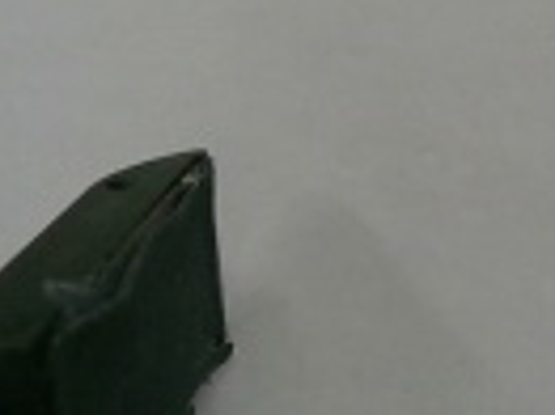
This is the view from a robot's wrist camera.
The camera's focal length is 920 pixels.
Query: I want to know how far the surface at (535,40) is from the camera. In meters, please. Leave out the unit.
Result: 0.121
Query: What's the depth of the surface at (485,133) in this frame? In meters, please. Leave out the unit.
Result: 0.116
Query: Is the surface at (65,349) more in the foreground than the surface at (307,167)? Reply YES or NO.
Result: YES
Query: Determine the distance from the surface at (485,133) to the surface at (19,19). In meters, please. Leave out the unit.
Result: 0.065
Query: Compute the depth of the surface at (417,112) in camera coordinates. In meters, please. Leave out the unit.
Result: 0.119
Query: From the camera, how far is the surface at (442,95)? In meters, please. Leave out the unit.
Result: 0.119
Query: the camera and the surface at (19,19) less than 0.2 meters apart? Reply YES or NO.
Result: YES
